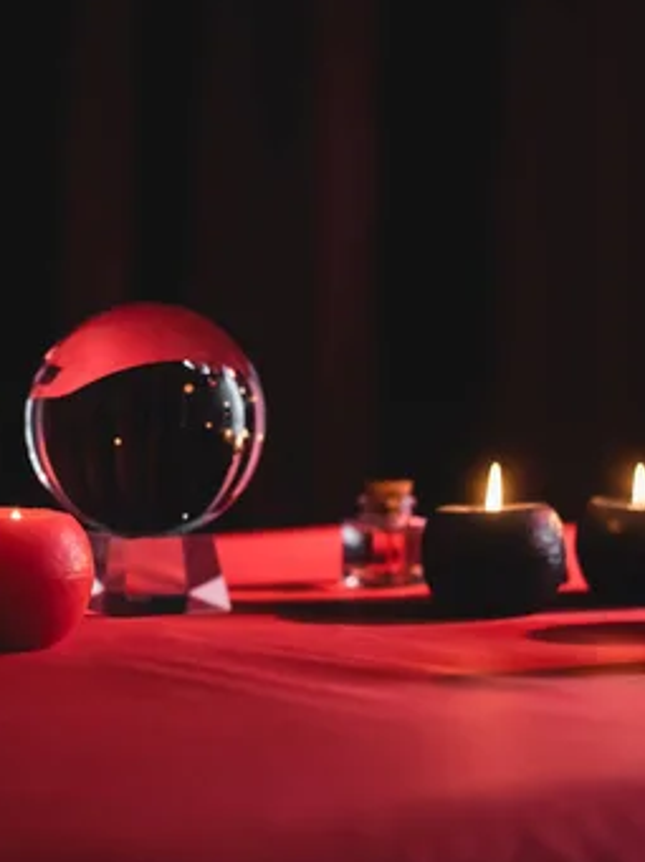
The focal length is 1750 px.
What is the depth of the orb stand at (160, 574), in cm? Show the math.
Edge pixels: (91, 590), (228, 591)
Actual size ≈ 8.6 cm
Size in the image = sqrt((228 - 91)^2 + (591 - 590)^2) = 137 px
Distance = focal length * actual size / size in the image = 1750 * 8.6 / 137 = 109.9 cm
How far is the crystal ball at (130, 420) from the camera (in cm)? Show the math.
Edge pixels: (25, 420), (265, 420)
Actual size ≈ 15.0 cm
Size in the image = 265 - 25 = 240 px
Distance = focal length * actual size / size in the image = 1750 * 15.0 / 240 = 109.4 cm
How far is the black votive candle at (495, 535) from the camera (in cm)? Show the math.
Edge pixels: (493, 462), (493, 617)
Actual size ≈ 9.5 cm
Size in the image = 617 - 462 = 155 px
Distance = focal length * actual size / size in the image = 1750 * 9.5 / 155 = 107.3 cm
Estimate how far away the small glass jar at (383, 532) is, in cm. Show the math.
Edge pixels: (382, 480), (382, 586)
Actual size ≈ 7.4 cm
Size in the image = 586 - 480 = 106 px
Distance = focal length * actual size / size in the image = 1750 * 7.4 / 106 = 122.2 cm
